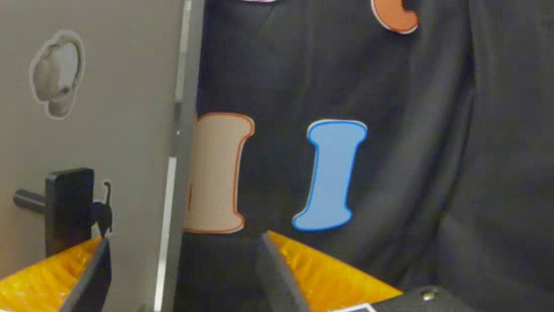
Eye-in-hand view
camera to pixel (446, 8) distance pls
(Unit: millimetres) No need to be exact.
801 millimeters
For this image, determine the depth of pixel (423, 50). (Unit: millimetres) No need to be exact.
801 millimeters
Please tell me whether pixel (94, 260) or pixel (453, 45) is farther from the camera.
pixel (453, 45)
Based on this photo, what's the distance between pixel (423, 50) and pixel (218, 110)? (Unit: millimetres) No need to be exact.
596 millimeters
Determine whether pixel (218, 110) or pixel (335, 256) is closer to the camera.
pixel (218, 110)
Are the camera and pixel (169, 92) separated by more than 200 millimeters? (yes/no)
yes
